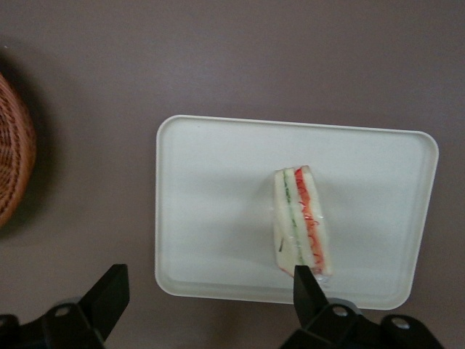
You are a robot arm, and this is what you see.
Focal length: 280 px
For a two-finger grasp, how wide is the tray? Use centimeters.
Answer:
About 27.0 centimeters
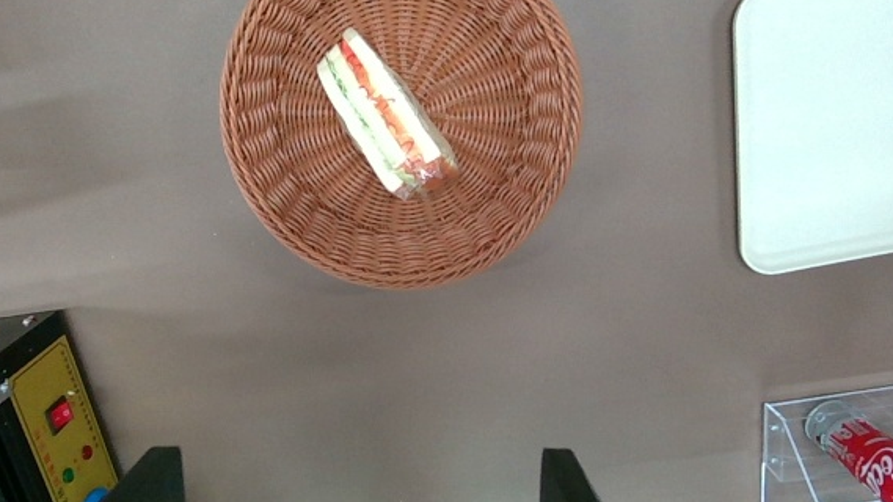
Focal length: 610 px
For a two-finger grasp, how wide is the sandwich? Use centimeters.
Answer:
About 5.5 centimeters
